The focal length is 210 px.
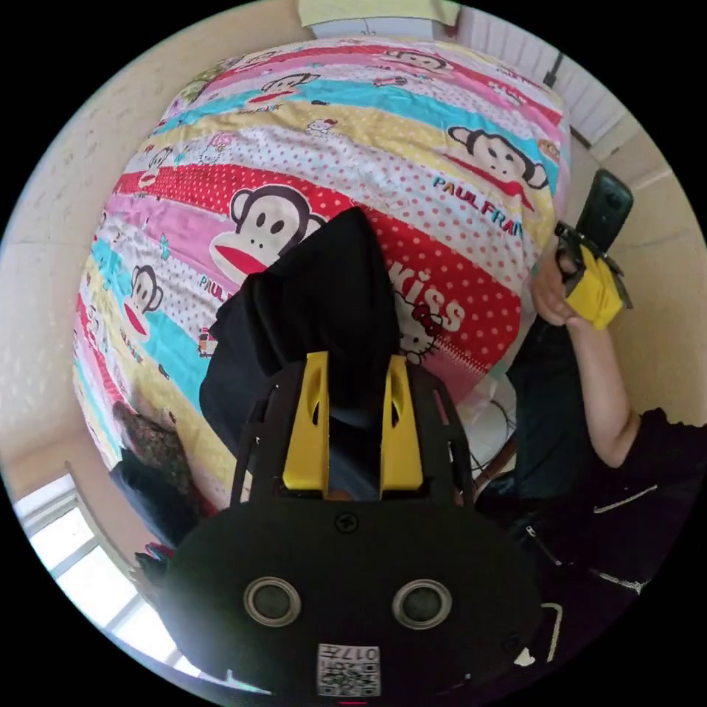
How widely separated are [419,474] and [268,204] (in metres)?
0.407

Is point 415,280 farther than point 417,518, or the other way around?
point 415,280

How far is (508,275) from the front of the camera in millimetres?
233

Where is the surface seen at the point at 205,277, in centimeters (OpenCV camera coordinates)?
(-28.6, -14.9, 32.8)

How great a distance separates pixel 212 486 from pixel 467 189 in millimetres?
773

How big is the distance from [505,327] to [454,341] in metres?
0.079

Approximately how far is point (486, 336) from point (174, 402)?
60.5 centimetres

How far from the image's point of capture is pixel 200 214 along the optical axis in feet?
1.018

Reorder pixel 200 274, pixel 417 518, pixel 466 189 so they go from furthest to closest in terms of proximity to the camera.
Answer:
pixel 200 274 → pixel 466 189 → pixel 417 518

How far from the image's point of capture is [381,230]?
0.260m

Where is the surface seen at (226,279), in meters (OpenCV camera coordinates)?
(-0.227, -0.135, 0.321)

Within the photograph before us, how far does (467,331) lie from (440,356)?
0.050 meters

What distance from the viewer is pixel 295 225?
285mm

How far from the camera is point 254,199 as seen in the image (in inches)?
11.32

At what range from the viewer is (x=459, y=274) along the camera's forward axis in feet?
0.800

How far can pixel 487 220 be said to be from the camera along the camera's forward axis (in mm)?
230

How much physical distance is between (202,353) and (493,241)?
0.524 metres

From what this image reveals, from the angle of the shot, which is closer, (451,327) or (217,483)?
(451,327)

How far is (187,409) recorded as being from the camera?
35.1cm

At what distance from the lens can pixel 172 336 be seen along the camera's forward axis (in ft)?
1.130

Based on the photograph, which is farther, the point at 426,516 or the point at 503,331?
the point at 503,331

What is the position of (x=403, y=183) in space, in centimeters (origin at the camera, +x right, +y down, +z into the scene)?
(7.5, -25.9, 25.0)

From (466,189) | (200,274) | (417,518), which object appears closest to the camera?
(417,518)
